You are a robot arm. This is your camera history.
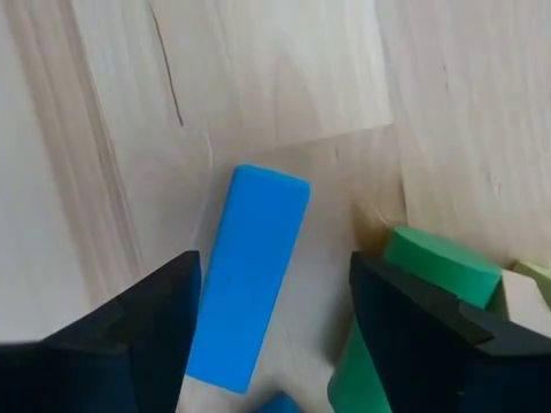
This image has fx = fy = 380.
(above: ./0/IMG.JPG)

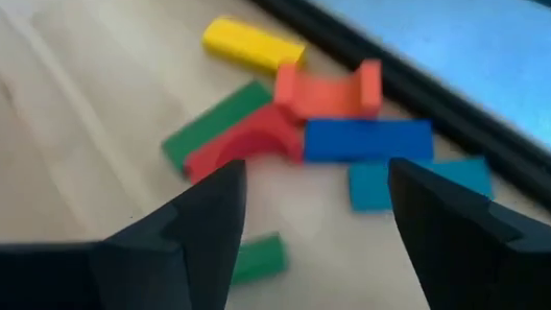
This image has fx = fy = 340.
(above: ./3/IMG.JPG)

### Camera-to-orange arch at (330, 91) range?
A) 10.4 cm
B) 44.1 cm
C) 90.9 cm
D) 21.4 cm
D)

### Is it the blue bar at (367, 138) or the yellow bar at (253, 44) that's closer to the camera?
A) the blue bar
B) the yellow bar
A)

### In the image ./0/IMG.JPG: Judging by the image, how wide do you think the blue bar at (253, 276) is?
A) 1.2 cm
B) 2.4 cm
B)

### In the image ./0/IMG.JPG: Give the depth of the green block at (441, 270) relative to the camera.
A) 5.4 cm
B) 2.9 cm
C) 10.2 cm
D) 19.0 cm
C)

